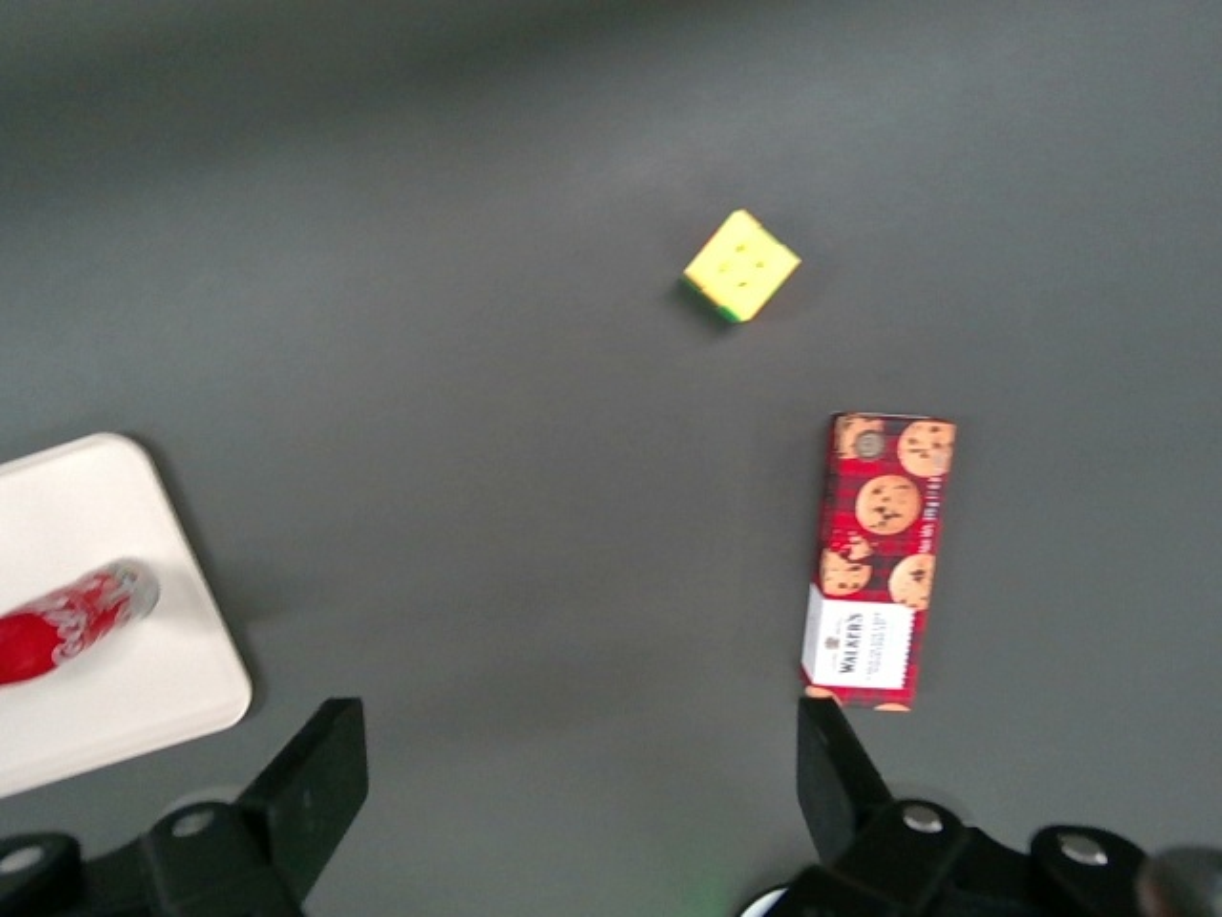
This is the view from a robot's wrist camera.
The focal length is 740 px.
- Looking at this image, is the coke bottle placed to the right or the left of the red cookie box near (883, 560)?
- left
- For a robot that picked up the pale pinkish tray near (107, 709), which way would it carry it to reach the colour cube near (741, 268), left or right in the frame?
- right
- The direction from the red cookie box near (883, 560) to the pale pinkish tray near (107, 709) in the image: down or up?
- down
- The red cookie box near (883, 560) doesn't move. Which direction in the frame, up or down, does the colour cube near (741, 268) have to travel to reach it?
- down
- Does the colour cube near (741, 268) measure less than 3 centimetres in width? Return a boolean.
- false
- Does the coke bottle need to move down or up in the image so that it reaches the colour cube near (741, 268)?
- up
